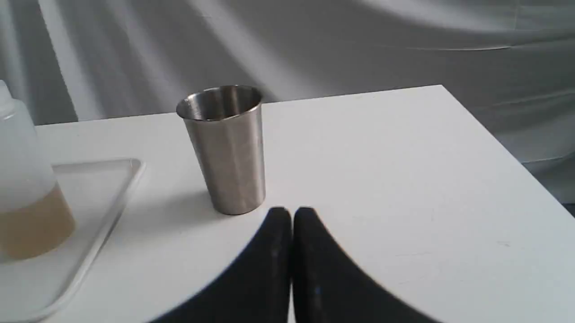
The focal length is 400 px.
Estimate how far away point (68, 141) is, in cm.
61.6
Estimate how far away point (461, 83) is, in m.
0.989
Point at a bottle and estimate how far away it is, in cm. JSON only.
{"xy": [37, 219], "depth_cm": 39.0}
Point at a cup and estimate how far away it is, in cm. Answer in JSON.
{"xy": [218, 111], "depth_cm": 44.7}
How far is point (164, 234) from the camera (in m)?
0.415
